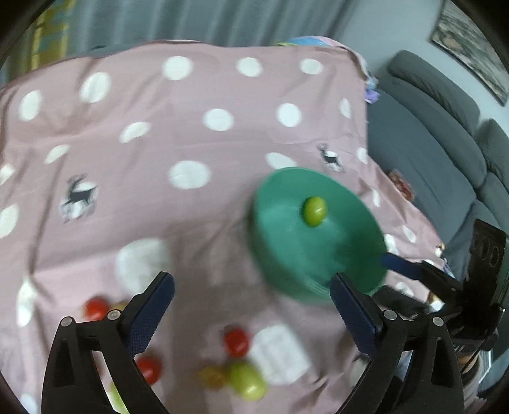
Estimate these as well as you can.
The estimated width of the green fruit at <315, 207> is 41 millimeters.
